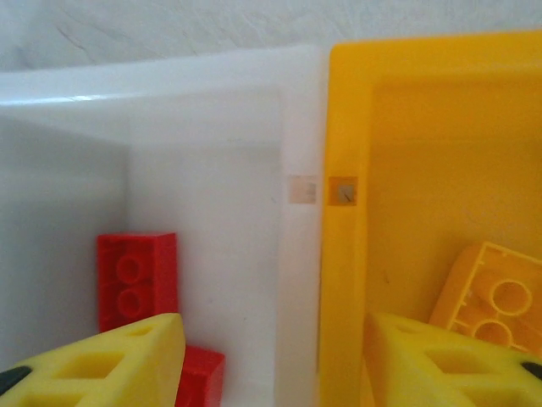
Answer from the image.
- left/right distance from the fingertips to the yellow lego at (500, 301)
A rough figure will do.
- Right: 8 centimeters.
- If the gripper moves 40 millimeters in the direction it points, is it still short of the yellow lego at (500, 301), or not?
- No.
